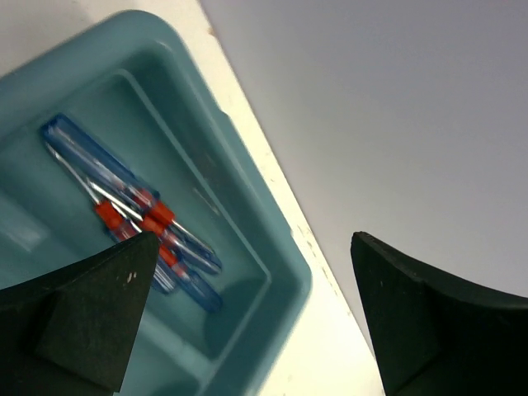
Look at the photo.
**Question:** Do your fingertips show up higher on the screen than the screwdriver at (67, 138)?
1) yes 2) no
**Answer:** 2)

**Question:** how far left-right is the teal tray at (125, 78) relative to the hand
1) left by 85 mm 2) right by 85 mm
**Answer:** 1)

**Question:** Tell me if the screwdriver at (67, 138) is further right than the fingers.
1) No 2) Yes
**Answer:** 1)

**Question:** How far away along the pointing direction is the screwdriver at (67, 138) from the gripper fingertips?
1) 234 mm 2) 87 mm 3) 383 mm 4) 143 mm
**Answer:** 2)

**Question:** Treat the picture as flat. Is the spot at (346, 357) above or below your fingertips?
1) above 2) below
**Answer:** 2)

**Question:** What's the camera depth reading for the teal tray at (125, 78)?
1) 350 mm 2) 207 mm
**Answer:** 2)

